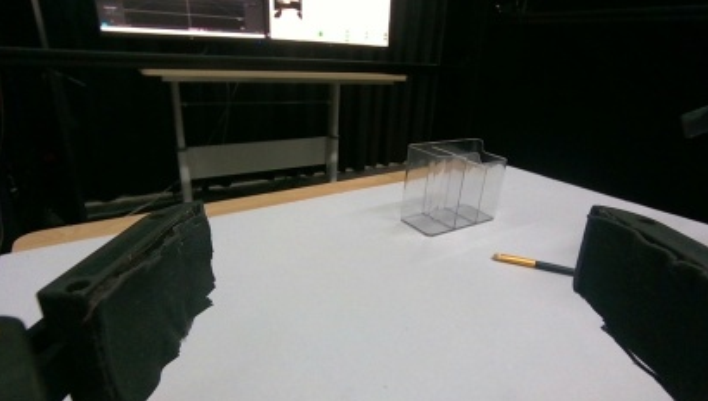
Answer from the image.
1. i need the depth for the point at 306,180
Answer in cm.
240.1 centimeters
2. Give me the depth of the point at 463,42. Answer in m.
1.456 meters
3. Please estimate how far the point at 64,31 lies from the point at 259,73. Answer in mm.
913 millimeters
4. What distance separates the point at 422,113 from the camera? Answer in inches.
107.7 inches
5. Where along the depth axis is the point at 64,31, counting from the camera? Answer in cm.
146.3 centimeters
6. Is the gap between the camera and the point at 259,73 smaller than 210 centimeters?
Yes
